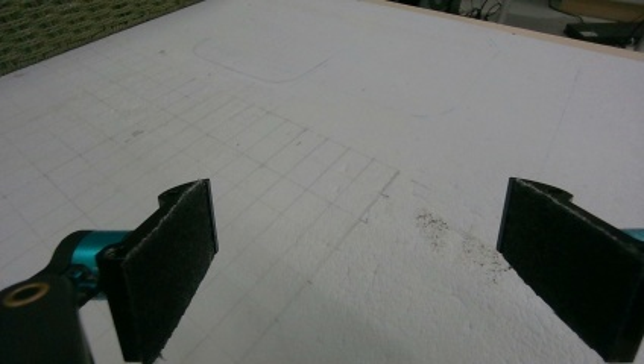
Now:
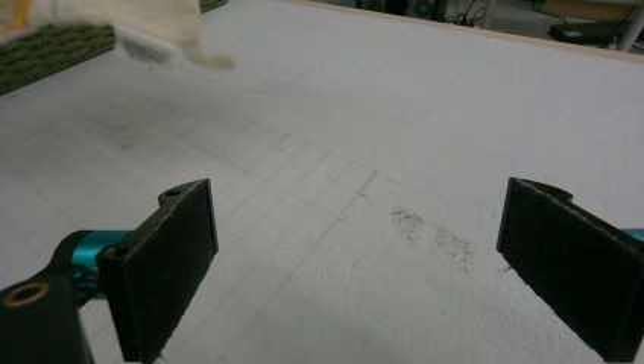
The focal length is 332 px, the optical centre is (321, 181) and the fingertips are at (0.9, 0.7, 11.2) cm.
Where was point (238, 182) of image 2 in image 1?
[254, 176]
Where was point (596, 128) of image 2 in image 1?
[630, 134]
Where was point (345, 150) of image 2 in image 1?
[366, 147]
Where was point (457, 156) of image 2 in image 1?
[484, 159]
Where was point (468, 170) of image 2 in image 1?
[496, 174]
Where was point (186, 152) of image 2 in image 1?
[199, 141]
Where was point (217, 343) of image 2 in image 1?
[232, 348]
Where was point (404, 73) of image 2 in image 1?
[427, 68]
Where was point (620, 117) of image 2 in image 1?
out of view
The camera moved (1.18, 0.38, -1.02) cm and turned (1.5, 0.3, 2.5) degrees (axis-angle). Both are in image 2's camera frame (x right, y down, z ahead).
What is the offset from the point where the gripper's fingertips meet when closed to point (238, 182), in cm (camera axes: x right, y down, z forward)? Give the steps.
In image 1: (254, 176)
Lens distortion: small
Without the rotation = (254, 176) rotated by (-1.5, -0.3, -2.5) degrees = (252, 188)
Shift in x = 252 - 238 = 14 px
Pixels from centre = 252 - 321 = -69 px
Depth = (focal length × move right - pixels from centre × move ahead) / shift = (332 × 1.18 - (-69) × (-1.02)) / 14 = (391.76 - 70.38) / 14 = 321.38 / 14 = 23.0 cm
Right of the camera = (x - centre x) × depth / focal length = (238 - 321) × 23.0 / 332 = -5.8 cm
Down from the camera = (y - centre y) × depth / focal length = (182 - 181) × 23.0 / 332 = 0.1 cm
Offset = (right, down, depth) - fingertips = (-5.8, 0.1, 23.0) - (0.9, 0.7, 11.2) = (-6.7, -0.6, 11.8) cm
Is that point where the fingertips would close? no
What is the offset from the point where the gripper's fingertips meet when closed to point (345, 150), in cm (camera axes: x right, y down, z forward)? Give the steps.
In image 1: (366, 147)
Lens distortion: small
Without the rotation = (366, 147) rotated by (-1.5, -0.3, -2.5) degrees = (363, 154)
Shift in x = 363 - 345 = 18 px
Pixels from centre = 363 - 321 = 42 px
Depth = (focal length × move right - pixels from centre × move ahead) / shift = (332 × 1.18 - 42 × (-1.02)) / 18 = (391.76 - (-42.84)) / 18 = 434.6 / 18 = 24.1 cm
Right of the camera = (x - centre x) × depth / focal length = (345 - 321) × 24.1 / 332 = 1.7 cm
Down from the camera = (y - centre y) × depth / focal length = (150 - 181) × 24.1 / 332 = -2.3 cm
Offset = (right, down, depth) - fingertips = (1.7, -2.3, 24.1) - (0.9, 0.7, 11.2) = (0.8, -3.0, 12.9) cm
Is that point where the fingertips would close? no
